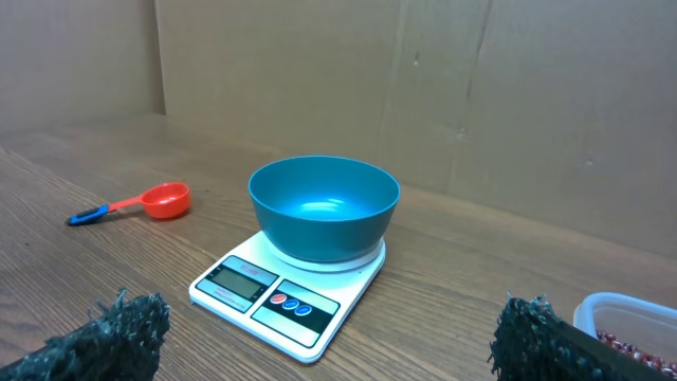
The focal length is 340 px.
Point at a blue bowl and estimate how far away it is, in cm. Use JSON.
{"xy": [325, 197], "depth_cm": 46.1}
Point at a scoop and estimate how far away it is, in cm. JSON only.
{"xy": [165, 199], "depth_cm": 50.2}
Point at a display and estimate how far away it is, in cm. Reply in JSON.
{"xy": [229, 279], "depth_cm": 35.1}
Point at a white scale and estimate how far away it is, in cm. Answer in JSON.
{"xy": [288, 297], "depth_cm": 33.3}
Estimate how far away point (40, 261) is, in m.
0.384
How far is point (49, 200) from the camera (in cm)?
50.7
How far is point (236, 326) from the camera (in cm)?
32.1
